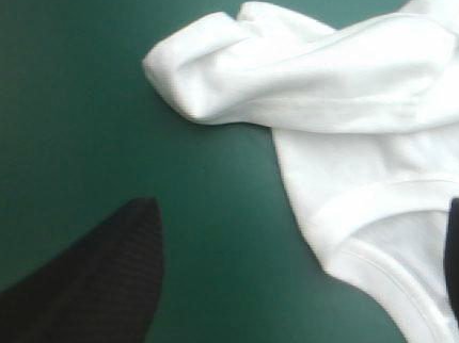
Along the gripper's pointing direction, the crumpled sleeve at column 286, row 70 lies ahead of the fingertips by 0.201 m.
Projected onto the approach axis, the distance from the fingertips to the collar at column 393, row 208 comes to 0.182 m.
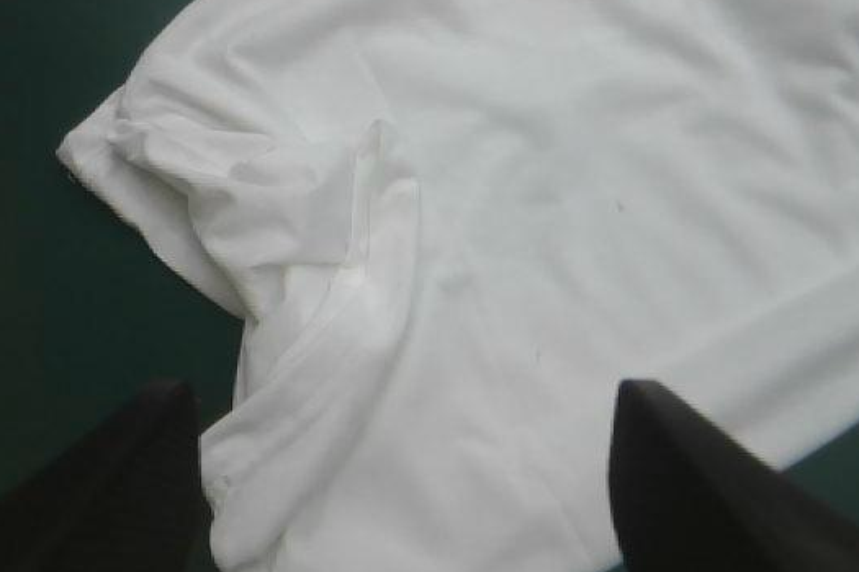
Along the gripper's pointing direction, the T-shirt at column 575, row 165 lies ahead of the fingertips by 0.205 m.
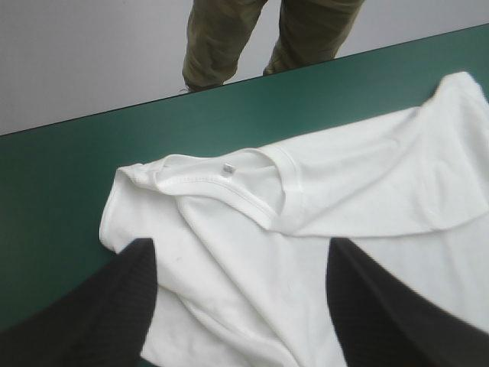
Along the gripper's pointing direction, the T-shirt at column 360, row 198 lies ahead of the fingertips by 0.304 m.
